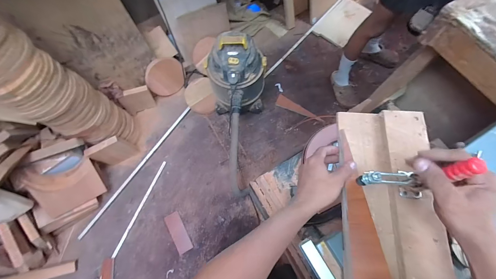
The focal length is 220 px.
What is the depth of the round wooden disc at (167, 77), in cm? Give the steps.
Endpoints: (145, 76), (184, 77)
Actual span ≈ 24.5 cm
Span in pixels = √((184 - 145)² + (77 - 76)²) = 39 px
Depth = focal length · actual span / span in pixels = 220 · 24.5 / 39 = 138.2 cm
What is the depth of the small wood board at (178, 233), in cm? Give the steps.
Endpoints: (170, 214), (186, 251)
Actual span ≈ 22.1 cm
Span in pixels = √((186 - 170)² + (251 - 214)²) = 40 px
Depth = focal length · actual span / span in pixels = 220 · 22.1 / 40 = 121.5 cm
